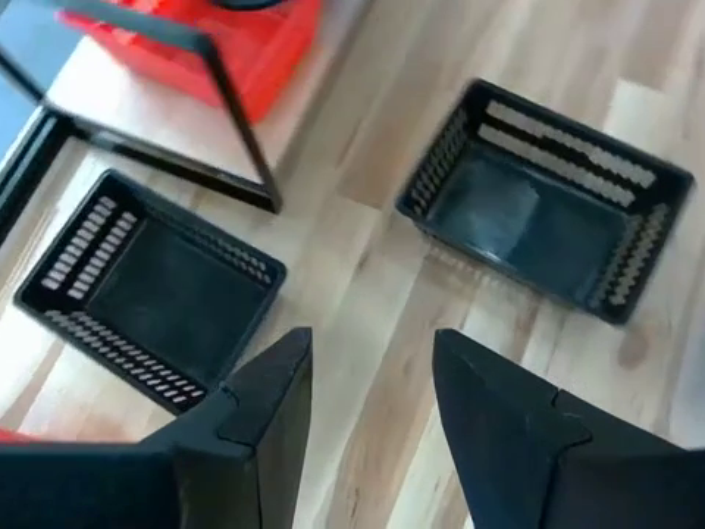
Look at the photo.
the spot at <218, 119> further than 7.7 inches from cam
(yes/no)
Yes

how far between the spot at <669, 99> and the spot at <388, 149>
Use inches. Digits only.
8.9

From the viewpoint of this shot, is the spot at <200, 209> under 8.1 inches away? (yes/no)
No

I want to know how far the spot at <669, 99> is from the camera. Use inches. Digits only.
15.1

